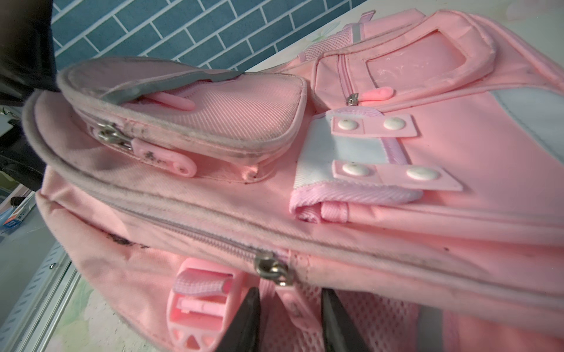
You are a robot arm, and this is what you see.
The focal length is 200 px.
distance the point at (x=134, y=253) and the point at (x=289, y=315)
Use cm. Approx. 11.1 cm.
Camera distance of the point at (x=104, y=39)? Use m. Approx. 0.477 m.
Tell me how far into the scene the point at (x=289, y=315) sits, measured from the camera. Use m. Approx. 0.085 m.
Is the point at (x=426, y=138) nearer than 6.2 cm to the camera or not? No.
